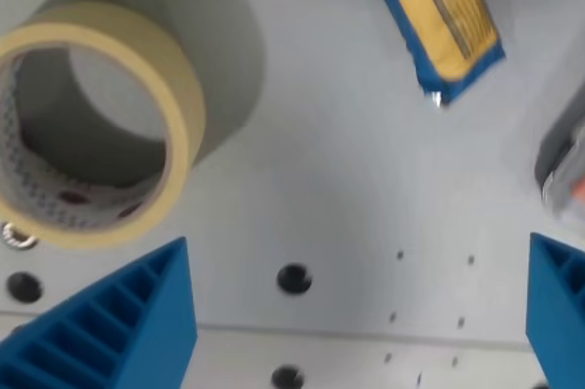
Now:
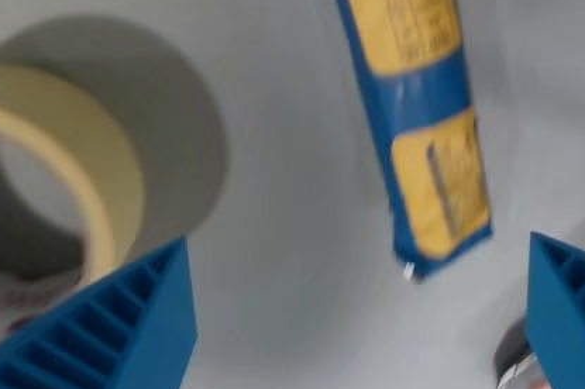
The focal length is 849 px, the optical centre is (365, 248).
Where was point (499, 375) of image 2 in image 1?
[541, 186]
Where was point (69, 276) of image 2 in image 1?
[155, 178]
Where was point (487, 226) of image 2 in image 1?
[497, 44]
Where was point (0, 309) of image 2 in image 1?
[108, 208]
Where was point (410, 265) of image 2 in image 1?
[437, 94]
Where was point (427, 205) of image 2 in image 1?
[437, 32]
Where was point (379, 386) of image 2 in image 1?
[439, 222]
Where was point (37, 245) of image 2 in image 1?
[126, 156]
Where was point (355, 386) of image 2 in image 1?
[419, 226]
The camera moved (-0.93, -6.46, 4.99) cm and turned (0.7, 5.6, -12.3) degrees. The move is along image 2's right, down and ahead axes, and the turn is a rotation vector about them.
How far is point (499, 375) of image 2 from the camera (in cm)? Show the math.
In image 1: (541, 186)
Lens distortion: small
With the camera's turn undone = (541, 186) rotated by (-0.7, -5.6, 12.3) degrees = (464, 227)
Shift in y = 227 - 375 = -148 px
Pixels from centre = 227 - 248 = -21 px
Depth = (focal length × move down - pixels from centre × move ahead) / shift = (849 × (-6.46) - (-21) × 4.99) / (-148) = (-5484.54 - (-104.79)) / (-148) = -5379.75 / (-148) = 36.3 cm
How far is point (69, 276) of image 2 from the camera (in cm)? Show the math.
In image 1: (155, 178)
Lens distortion: small
With the camera's turn undone = (155, 178) rotated by (-0.7, -5.6, 12.3) degrees = (85, 133)
Shift in y = 133 - 276 = -143 px
Pixels from centre = 133 - 248 = -115 px
Depth = (focal length × move down - pixels from centre × move ahead) / shift = (849 × (-6.46) - (-115) × 4.99) / (-143) = (-5484.54 - (-573.85)) / (-143) = -4910.69 / (-143) = 34.3 cm
